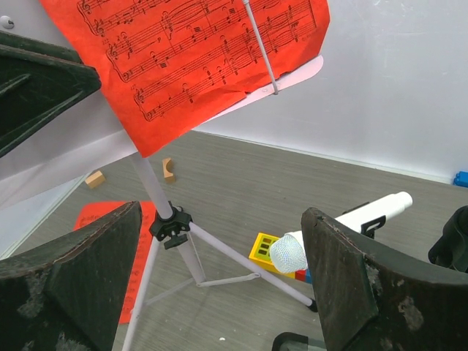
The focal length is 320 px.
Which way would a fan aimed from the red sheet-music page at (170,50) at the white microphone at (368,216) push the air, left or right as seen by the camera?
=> right
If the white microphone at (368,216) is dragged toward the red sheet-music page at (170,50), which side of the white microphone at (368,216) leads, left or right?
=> left
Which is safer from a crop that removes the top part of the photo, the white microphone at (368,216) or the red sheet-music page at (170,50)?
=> the white microphone
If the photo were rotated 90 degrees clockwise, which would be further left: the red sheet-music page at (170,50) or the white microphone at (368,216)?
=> the white microphone
